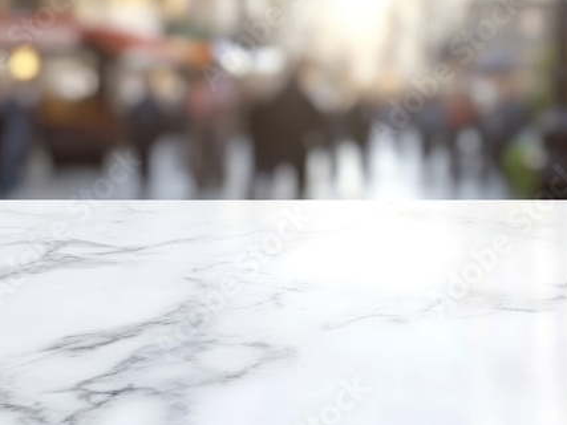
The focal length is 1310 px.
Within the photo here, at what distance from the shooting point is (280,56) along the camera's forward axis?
3486 centimetres

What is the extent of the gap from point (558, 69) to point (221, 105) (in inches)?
164

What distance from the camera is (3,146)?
14.0m

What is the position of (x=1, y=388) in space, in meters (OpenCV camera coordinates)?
(-0.32, 0.20, 1.51)

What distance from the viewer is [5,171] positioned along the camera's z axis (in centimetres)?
1399

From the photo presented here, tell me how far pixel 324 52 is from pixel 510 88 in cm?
246

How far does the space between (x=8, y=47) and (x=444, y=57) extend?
2089 inches

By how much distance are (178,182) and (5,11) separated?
16.3m

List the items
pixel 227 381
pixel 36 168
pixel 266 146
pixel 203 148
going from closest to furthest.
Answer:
1. pixel 227 381
2. pixel 266 146
3. pixel 203 148
4. pixel 36 168

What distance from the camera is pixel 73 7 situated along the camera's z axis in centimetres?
3310

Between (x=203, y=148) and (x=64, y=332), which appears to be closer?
(x=64, y=332)

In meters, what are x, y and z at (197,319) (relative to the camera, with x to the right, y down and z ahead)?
(-0.12, 0.15, 1.83)

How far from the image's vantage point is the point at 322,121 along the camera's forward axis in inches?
472

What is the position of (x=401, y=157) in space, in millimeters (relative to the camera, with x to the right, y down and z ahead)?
(2227, -1038, 24677)

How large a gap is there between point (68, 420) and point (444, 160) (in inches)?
713

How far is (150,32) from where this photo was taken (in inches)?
1134

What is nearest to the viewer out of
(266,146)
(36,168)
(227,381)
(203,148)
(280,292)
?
(227,381)

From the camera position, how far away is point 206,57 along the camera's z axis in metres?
31.5

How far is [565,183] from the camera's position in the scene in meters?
11.1

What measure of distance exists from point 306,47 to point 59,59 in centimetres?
953

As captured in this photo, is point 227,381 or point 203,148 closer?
point 227,381

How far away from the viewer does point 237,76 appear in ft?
51.6

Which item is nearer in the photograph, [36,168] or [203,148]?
[203,148]
